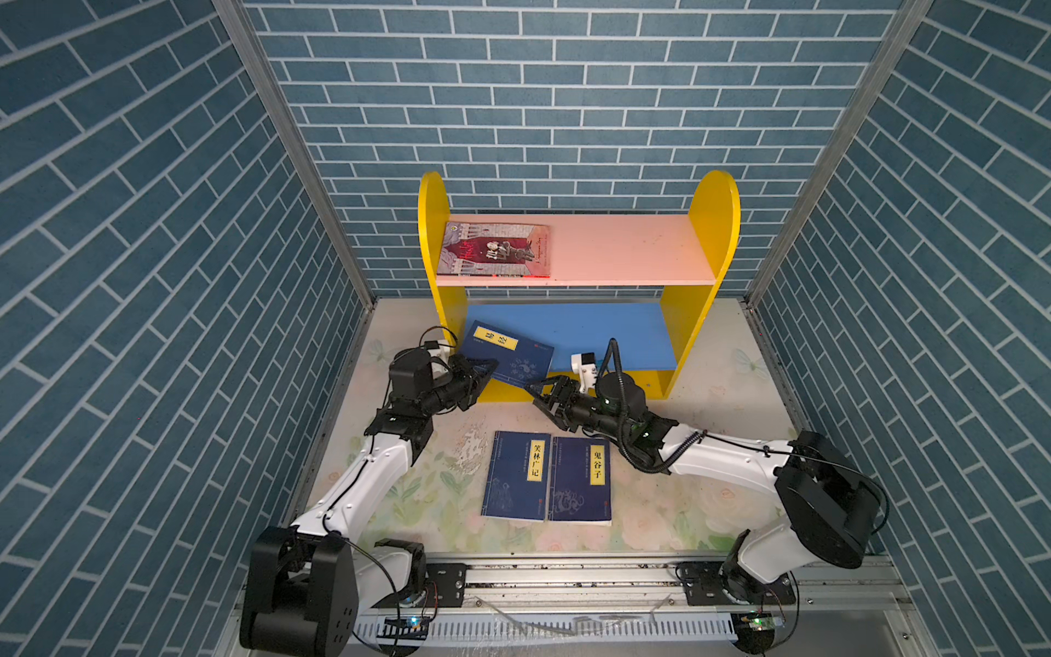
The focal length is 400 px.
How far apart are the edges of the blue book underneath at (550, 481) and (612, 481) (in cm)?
13.4
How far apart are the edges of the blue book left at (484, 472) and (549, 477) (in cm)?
14.3
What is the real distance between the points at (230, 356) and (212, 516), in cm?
27.1
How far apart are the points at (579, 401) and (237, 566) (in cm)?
69.9
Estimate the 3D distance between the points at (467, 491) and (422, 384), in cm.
34.1
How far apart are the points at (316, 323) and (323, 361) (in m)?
0.103
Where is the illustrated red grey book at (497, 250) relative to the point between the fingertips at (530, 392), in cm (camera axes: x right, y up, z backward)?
-5.8, 26.8, 4.5
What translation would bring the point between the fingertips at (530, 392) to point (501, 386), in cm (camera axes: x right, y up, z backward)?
-5.8, 1.2, -0.9
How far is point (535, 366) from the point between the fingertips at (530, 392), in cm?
7.3
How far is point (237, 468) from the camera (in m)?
0.739
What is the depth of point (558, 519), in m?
0.820
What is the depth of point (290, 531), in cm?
42.4
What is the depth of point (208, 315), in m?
0.684
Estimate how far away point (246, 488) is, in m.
0.757
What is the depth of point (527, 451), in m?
0.906
